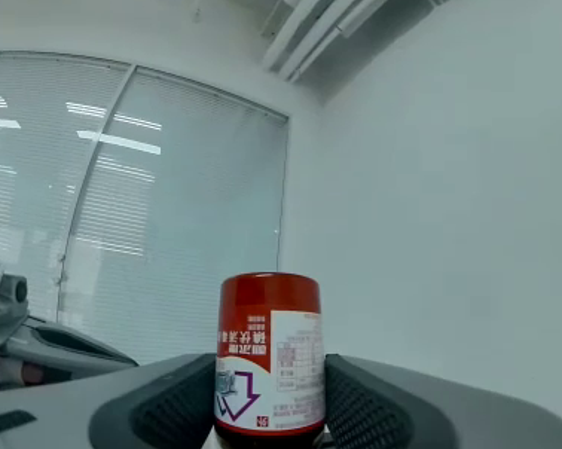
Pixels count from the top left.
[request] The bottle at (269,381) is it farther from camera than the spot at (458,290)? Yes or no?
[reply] No.
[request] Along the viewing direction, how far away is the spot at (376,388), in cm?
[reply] 6.3 cm.
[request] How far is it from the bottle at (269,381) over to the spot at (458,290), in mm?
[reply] 817 mm.
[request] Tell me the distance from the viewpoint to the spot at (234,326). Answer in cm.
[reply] 8.9 cm.
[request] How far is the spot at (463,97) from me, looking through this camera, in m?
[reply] 0.709 m.
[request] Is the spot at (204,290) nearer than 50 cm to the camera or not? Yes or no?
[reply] No.
